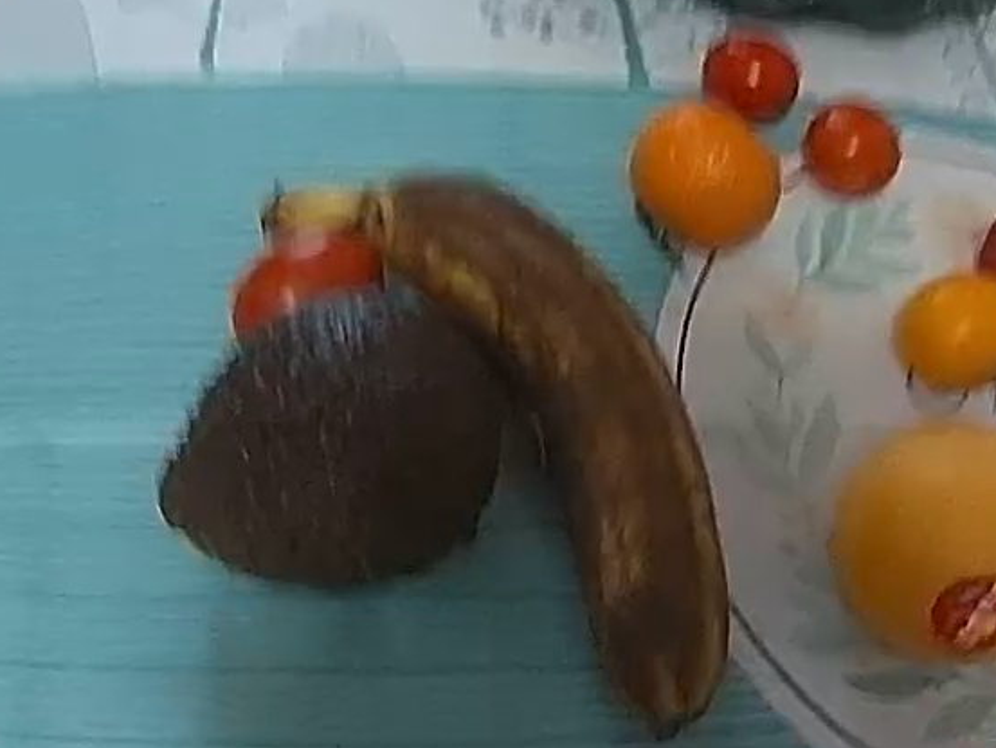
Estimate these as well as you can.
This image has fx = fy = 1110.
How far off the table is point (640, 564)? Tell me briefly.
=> It's 2.9 cm up.
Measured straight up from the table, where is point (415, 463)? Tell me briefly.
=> It's 5.0 cm up.
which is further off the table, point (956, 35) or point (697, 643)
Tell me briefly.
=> Point (697, 643) is higher.
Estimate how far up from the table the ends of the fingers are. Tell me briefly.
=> I'd estimate 11.3 cm.
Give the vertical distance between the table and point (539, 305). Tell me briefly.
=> Its height is 3.2 cm.
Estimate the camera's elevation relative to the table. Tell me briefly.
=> It's 24.7 cm up.
